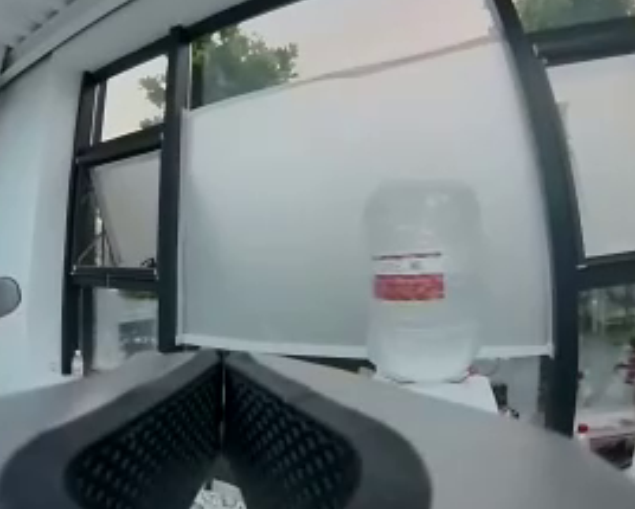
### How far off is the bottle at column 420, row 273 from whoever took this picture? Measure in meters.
Approx. 0.777 meters.

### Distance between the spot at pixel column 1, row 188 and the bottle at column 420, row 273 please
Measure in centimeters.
Approx. 283.9 centimeters.

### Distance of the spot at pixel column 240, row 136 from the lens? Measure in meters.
Approx. 1.671 meters.

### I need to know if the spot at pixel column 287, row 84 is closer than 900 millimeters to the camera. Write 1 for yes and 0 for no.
0

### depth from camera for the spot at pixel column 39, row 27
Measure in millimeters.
Approx. 1724 millimeters.

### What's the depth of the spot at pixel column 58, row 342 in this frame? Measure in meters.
Approx. 1.974 meters.

